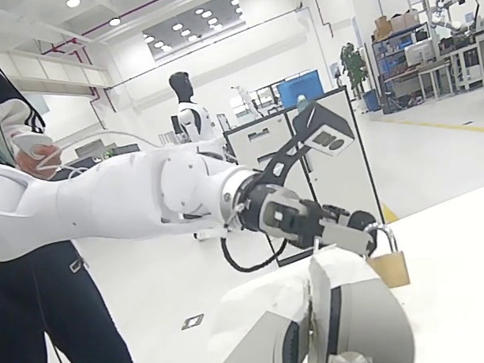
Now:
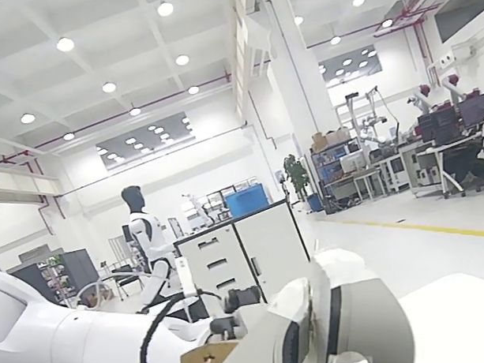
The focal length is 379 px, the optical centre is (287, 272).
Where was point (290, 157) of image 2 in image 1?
[349, 46]
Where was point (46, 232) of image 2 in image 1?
[99, 126]
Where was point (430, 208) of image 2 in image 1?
out of view
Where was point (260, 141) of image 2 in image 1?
[315, 28]
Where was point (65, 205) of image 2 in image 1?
[116, 98]
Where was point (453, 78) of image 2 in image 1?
out of view
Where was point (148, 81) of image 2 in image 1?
out of view
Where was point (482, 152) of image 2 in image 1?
out of view
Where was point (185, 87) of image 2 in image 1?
out of view
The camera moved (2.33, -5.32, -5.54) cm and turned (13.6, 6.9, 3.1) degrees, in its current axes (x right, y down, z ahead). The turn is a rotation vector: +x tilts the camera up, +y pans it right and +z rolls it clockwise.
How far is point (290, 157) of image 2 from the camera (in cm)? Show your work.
Same point in image 1: (349, 46)
Lens distortion: small
Without the rotation = (349, 46) rotated by (-13.6, -6.9, -3.1) degrees = (290, 155)
Disparity in y = 155 - 157 = -2 px, too small to triangulate
Depth ≈ 614.4 cm
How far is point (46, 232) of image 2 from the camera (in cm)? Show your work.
Same point in image 1: (99, 126)
Lens distortion: too large to triangulate
Depth ≈ 600.3 cm
